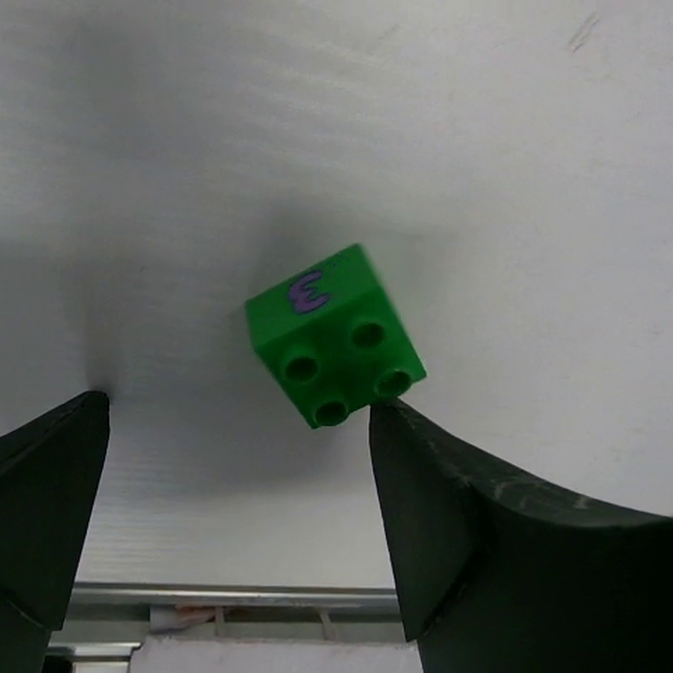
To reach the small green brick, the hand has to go right.
